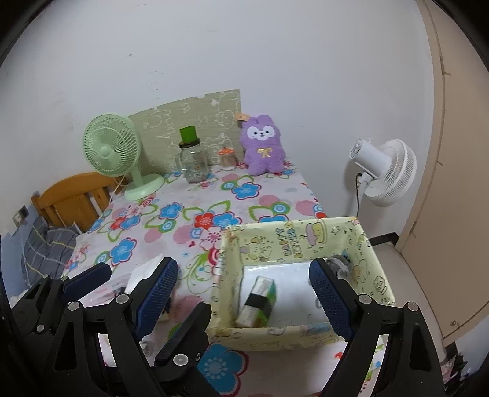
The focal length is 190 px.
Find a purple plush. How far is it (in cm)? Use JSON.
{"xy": [260, 135], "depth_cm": 57.9}
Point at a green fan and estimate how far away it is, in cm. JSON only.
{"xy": [111, 138], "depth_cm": 42.2}
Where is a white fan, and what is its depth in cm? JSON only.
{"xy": [389, 165], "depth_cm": 52.7}
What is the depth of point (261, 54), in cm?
49.2
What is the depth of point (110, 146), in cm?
43.3
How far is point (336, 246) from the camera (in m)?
0.270
